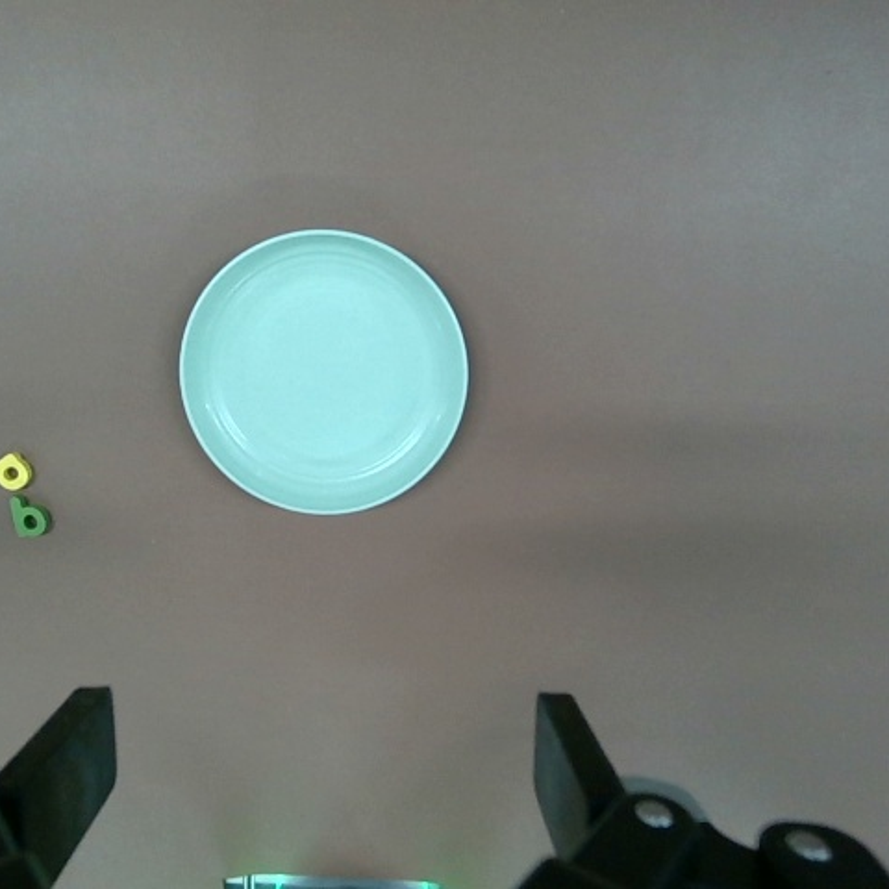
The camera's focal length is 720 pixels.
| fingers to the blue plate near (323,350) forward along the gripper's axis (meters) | 0.357 |
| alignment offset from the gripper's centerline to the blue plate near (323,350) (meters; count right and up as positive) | -0.025, 0.087 |
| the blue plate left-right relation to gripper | left |
